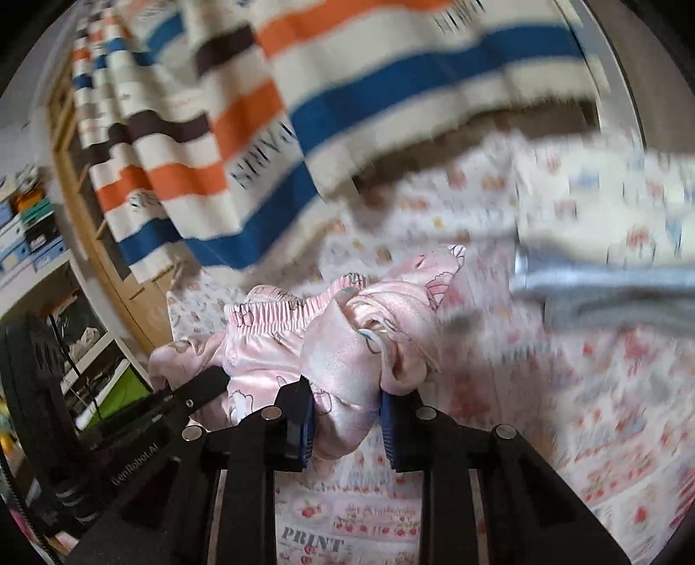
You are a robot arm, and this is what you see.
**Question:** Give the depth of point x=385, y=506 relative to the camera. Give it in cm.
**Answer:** 14.4 centimeters, roughly.

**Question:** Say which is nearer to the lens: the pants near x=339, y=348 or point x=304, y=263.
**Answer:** Pretty sure it's the pants near x=339, y=348.

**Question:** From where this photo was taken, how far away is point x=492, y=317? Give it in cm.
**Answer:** I'd estimate 26.2 centimeters.

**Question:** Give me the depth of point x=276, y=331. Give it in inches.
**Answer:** The depth is 5.8 inches.

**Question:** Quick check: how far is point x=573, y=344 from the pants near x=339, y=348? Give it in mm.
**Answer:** Roughly 225 millimeters.

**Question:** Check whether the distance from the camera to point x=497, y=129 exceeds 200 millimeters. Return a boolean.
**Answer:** True

